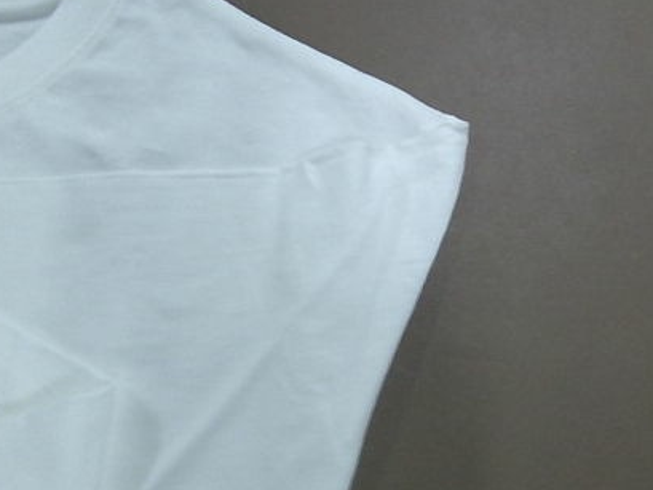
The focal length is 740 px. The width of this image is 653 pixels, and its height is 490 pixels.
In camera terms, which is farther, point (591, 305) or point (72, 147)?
point (72, 147)

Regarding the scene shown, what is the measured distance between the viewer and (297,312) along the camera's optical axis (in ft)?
1.064

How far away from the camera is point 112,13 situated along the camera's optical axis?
14.67 inches

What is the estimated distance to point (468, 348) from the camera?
31.8 centimetres

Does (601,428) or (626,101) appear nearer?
(601,428)

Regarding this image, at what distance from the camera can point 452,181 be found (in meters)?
0.342

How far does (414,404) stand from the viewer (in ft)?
1.020

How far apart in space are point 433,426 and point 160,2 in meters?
0.243

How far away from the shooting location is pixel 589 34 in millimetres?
364

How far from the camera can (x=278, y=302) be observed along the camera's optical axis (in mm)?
326

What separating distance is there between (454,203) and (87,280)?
0.547ft

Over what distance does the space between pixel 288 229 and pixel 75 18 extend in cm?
15.1

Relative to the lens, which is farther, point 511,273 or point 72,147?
point 72,147

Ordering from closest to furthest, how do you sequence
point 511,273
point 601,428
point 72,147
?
point 601,428, point 511,273, point 72,147

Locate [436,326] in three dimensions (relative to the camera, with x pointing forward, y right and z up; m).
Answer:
(0.321, 0.048, -0.036)

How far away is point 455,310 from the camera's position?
32.3 cm

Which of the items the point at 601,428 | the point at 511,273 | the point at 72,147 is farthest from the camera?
the point at 72,147

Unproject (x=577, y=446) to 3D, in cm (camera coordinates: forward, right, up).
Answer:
(30.3, 10.6, -8.5)

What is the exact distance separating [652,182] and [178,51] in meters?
0.236

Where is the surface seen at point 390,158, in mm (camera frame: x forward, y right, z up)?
(346, 30, 41)

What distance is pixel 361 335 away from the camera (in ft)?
1.052

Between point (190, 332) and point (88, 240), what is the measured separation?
0.063 metres

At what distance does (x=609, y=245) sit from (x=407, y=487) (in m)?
0.142
